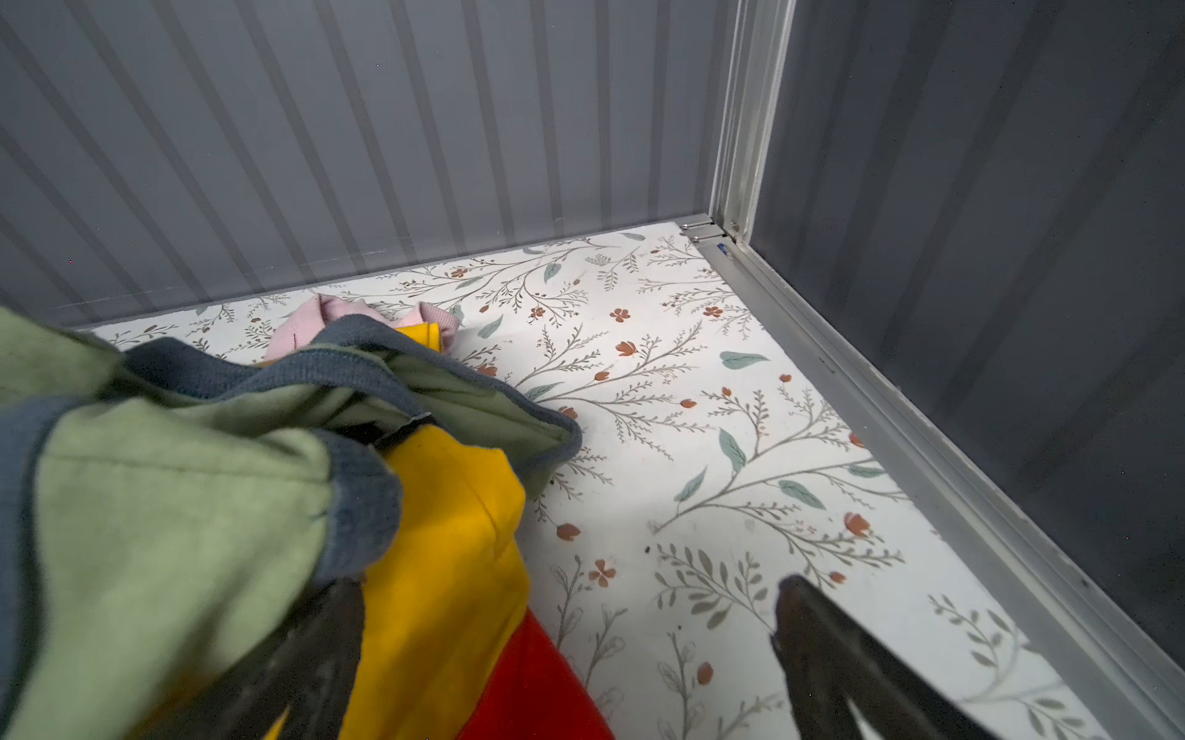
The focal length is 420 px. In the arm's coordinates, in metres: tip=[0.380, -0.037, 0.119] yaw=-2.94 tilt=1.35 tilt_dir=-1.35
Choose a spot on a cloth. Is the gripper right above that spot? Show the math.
Cloth: at (537, 702)
Spot straight below the gripper: (583, 696)
Error right in the picture ≈ -0.016 m
Error up in the picture ≈ -0.002 m
Picture right, in the arm's axes = (cos(yaw), sin(yaw)) = (cos(-2.94), sin(-2.94)) = (-0.980, -0.200)
Picture up, in the arm's axes = (-sin(yaw), cos(yaw)) = (0.200, -0.980)
Move = error right × picture right + error up × picture up = -0.016 × (-0.980, -0.200) + (-0.002) × (0.200, -0.980) = (0.015, 0.005) m
New position = tip + move = (0.380, -0.037) + (0.015, 0.005) = (0.395, -0.032) m
Length of the move = √(0.015² + 0.005²) = 0.016 m
Lined up (within 0.02 m)? 0.016 < 0.02, so yes
